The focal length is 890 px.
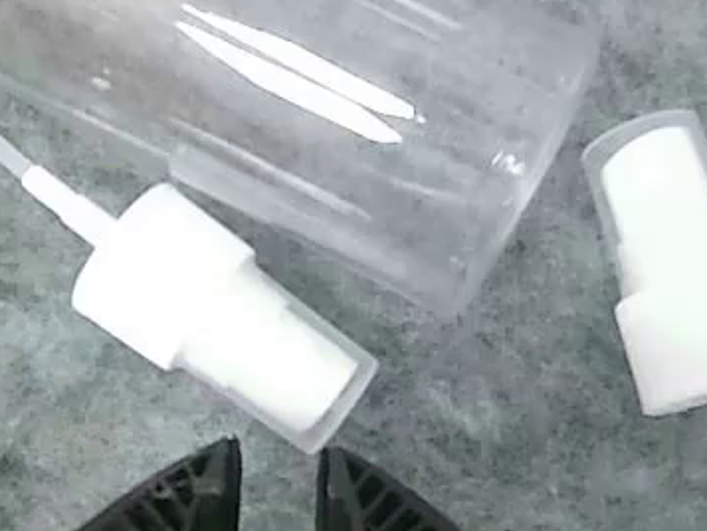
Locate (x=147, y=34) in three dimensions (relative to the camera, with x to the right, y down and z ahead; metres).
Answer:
(-0.038, -0.042, 0.166)

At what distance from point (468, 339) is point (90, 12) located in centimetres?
9.1

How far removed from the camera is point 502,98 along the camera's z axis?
0.16 m

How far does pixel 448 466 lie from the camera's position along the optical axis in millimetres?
149

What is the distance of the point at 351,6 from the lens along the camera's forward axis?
168 mm

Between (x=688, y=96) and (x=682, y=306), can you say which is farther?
(x=688, y=96)

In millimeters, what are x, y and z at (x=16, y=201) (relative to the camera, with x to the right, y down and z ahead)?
(-60, -11, 158)

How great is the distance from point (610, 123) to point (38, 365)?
0.11 metres

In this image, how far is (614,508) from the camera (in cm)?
14.9

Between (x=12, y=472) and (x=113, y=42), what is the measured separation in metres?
0.08

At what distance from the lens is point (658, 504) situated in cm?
14.9

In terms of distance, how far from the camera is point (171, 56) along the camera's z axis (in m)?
0.17

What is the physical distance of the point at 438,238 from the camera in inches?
6.19

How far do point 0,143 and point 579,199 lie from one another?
0.10m

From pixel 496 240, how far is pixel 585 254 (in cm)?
1.6

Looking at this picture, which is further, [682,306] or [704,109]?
[704,109]

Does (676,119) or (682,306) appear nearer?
(682,306)

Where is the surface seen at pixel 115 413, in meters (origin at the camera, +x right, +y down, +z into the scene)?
(-0.041, 0.025, 0.152)

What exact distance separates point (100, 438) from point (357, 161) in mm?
66

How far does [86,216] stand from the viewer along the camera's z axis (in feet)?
0.51

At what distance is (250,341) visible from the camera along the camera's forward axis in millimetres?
146
